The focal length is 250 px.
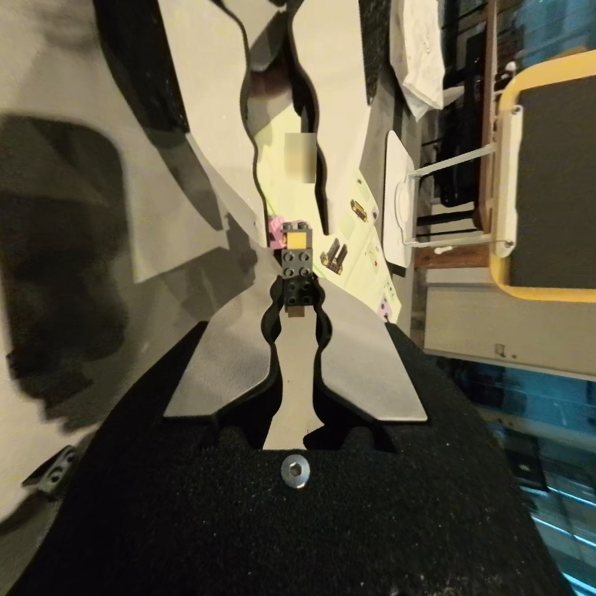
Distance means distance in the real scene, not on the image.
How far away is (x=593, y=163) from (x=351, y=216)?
338 millimetres

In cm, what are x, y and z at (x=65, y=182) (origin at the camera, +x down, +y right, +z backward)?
(-5.4, -10.8, -11.7)

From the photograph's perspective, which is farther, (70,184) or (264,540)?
(70,184)

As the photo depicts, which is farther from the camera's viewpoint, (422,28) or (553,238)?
(422,28)

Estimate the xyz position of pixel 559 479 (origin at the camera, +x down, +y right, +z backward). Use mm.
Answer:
(2518, 3630, -3471)

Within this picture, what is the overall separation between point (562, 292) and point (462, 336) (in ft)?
11.625

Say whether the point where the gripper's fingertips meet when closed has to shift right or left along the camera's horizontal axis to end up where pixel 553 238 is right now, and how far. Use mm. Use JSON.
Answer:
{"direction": "right", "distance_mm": 354}

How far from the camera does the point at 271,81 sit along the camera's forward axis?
0.140 meters

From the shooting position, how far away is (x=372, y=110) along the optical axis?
37.4 centimetres

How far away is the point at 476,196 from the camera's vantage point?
4.963ft

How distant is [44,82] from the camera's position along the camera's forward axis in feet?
0.363

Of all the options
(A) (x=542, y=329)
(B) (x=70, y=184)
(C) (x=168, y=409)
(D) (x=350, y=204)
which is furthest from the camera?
(A) (x=542, y=329)

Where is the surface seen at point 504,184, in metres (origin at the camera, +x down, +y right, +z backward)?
(-0.165, 0.298, -0.362)

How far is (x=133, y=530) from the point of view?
42mm

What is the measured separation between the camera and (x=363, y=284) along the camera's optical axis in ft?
1.207

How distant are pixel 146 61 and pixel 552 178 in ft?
1.609

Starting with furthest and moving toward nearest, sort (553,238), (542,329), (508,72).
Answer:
(542,329)
(508,72)
(553,238)

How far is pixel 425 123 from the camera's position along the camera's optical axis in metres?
3.141

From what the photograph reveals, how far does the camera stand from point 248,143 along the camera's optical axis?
0.102 metres

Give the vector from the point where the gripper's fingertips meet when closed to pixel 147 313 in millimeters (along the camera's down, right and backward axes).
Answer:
(19, -88, -3)

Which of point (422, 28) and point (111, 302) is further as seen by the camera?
point (422, 28)

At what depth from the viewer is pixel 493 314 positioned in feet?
10.294

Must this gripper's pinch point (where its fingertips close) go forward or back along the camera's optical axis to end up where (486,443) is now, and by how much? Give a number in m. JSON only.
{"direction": "back", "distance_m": 0.085}

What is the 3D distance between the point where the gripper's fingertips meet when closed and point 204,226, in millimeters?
81

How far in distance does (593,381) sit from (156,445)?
4.333 metres

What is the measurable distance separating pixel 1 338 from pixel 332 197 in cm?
15.3

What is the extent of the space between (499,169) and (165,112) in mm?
447
